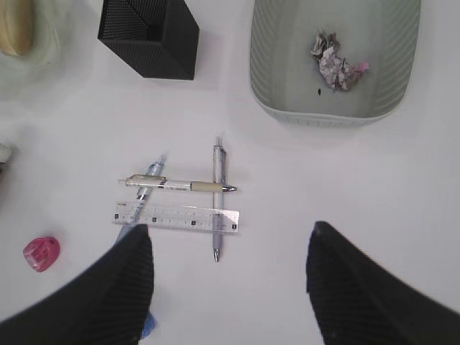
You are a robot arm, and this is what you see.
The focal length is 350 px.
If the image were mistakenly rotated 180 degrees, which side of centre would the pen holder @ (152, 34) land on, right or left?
right
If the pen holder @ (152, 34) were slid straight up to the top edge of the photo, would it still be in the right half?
no
